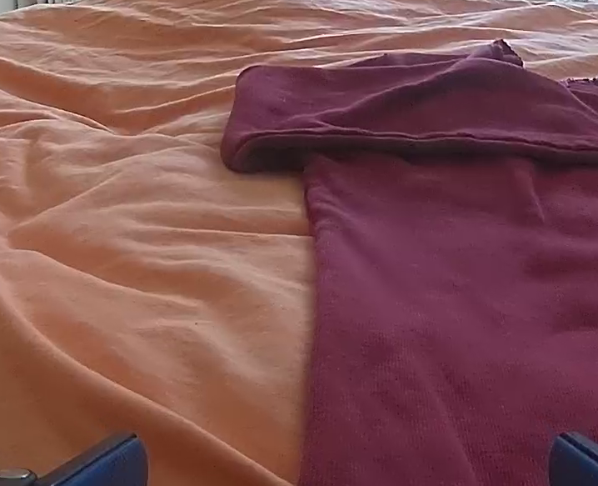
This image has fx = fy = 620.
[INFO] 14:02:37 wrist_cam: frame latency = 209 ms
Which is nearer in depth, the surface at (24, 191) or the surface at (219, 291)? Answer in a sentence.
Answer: The closer one is the surface at (219, 291).
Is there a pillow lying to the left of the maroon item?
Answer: No, there isn't one.
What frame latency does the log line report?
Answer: 209 ms
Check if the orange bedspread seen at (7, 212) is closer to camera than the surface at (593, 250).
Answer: No.
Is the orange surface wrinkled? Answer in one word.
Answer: Yes
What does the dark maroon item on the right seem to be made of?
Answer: Soft knit fabric
